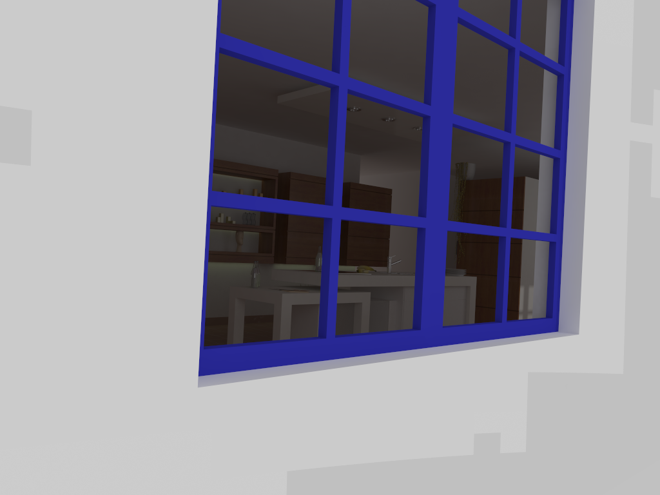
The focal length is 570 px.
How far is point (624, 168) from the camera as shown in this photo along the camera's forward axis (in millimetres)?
2536

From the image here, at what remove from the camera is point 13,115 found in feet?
2.89

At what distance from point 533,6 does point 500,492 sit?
2.76 m

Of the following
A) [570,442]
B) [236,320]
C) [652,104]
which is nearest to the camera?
[570,442]

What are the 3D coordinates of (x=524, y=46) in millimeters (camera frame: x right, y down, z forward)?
(707, -732, 2078)

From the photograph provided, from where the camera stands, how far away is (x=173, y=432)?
108cm

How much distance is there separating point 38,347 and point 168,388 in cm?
25

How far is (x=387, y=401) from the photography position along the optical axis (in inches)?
58.8

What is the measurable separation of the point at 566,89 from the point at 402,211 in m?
8.05

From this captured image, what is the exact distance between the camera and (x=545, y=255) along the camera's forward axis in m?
2.38

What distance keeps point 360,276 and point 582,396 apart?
9.16 ft

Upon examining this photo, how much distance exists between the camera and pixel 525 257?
6840mm

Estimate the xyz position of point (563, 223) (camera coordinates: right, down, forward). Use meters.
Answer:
(0.95, -0.10, 2.33)

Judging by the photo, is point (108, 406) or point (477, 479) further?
point (477, 479)

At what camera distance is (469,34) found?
12.6 feet

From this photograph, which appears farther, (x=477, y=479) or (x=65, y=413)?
(x=477, y=479)

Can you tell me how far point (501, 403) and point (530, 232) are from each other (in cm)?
66

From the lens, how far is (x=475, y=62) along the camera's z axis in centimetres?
440

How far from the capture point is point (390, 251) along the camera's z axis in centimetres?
1054

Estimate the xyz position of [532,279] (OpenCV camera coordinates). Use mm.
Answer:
(2473, 389, 6974)

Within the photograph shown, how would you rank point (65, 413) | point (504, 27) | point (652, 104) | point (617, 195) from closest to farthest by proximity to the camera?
point (65, 413)
point (617, 195)
point (652, 104)
point (504, 27)

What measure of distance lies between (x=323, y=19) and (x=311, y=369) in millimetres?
2969

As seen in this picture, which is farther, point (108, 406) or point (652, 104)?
point (652, 104)
